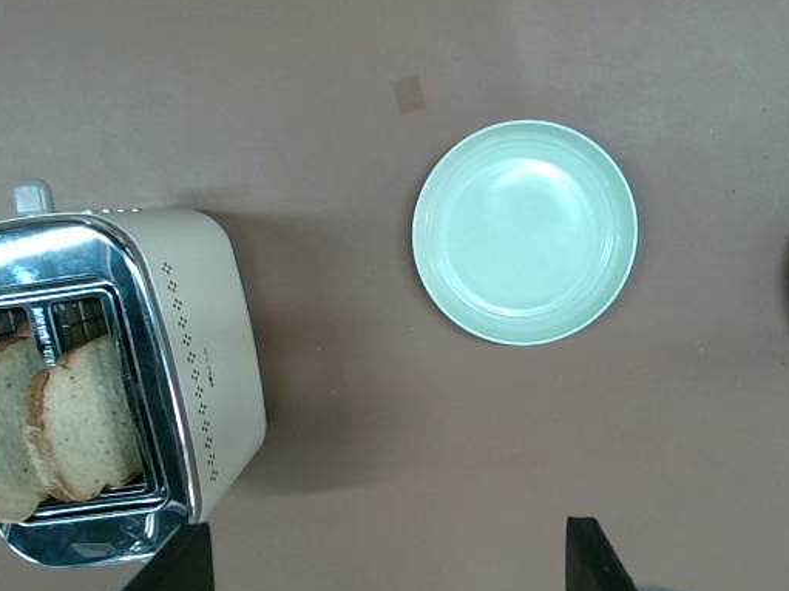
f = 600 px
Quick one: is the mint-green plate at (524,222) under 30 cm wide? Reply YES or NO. YES
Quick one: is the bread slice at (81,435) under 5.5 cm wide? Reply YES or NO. NO
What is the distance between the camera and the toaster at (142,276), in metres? Approx. 0.391 m
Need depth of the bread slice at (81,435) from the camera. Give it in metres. Approx. 0.387 m
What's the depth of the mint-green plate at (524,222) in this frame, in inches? Approx. 21.4 in
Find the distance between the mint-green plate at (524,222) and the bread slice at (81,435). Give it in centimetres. Approx. 38.5 cm
